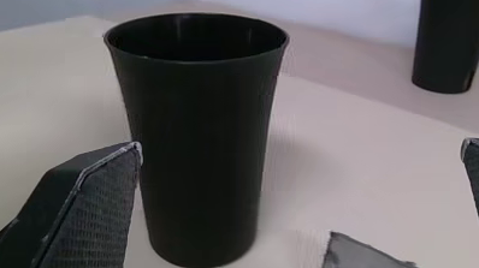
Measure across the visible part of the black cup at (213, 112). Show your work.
True size ≈ 12.8 cm
Opposite edges: (191, 13), (244, 252)
Size in pixels = √((244 - 191)² + (252 - 13)²) = 245 px
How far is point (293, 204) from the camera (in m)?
0.29
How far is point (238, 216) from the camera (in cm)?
23.4
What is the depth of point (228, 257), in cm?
24.3
